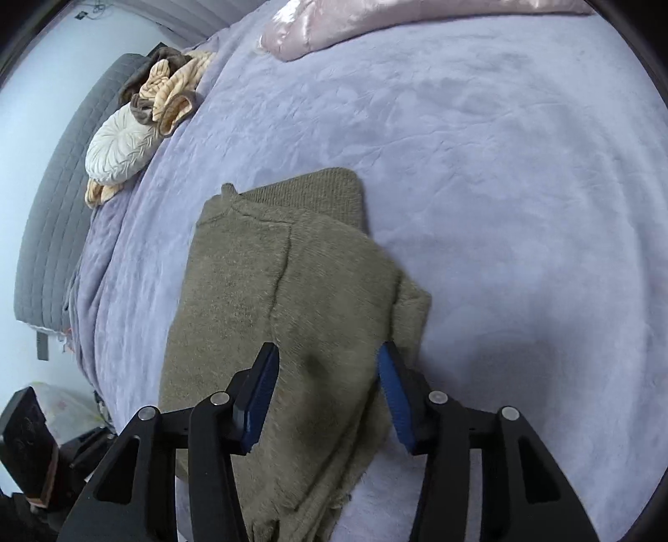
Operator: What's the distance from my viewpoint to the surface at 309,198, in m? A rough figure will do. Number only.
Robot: 0.17
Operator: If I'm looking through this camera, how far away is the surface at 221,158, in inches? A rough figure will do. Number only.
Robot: 11
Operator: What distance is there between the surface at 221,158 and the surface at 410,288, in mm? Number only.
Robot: 297
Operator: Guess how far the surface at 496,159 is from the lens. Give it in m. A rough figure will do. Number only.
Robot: 0.12
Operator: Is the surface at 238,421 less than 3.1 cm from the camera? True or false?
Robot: false
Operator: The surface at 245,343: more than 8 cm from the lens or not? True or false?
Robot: true
